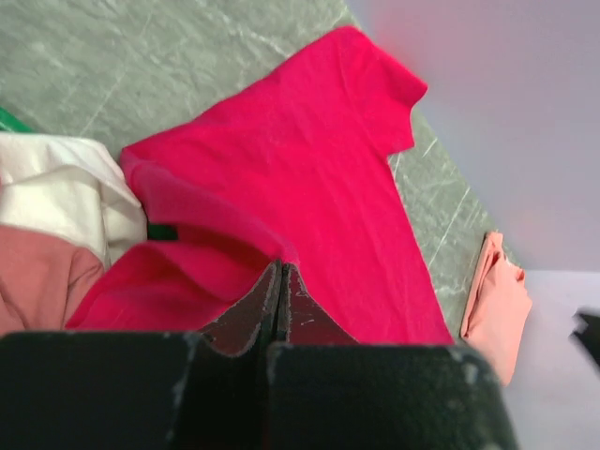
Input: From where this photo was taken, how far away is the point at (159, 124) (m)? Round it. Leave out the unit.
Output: 0.34
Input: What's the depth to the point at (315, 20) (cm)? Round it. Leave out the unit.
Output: 48
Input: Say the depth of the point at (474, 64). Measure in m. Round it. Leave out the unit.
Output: 0.53
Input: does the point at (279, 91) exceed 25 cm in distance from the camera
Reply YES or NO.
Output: YES
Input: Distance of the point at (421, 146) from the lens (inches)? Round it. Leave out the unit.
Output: 25
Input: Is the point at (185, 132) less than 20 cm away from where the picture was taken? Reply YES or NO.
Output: NO
